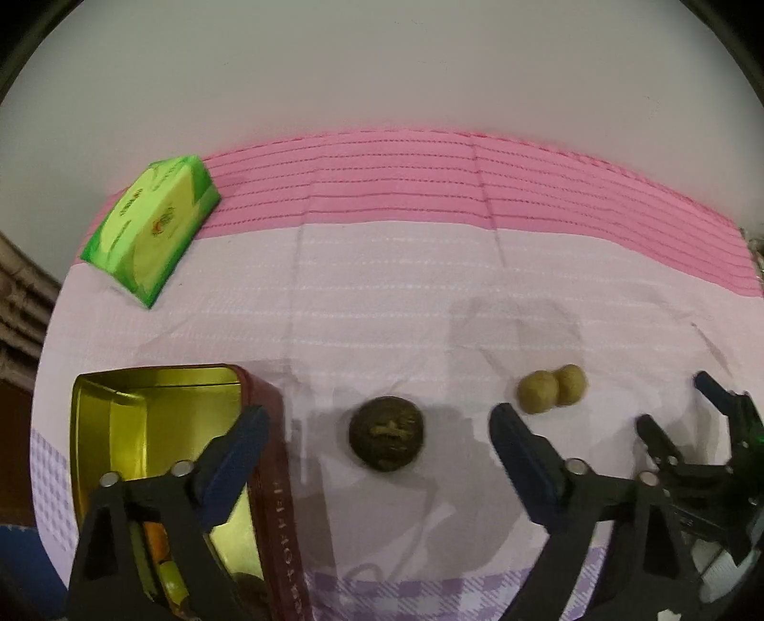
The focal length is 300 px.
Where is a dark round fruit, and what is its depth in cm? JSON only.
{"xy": [386, 432], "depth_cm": 13.9}
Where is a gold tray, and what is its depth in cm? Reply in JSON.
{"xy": [136, 421], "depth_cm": 16.4}
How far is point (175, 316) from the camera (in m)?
0.200
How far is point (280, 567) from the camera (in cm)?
9.9
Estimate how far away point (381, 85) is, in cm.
22.5
